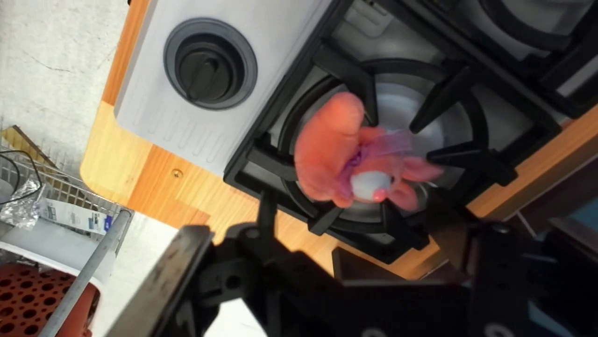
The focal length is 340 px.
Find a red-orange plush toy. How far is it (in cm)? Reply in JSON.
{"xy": [356, 165], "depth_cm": 16.6}
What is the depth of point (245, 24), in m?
0.162
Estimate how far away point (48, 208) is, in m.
0.846
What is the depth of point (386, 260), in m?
0.238
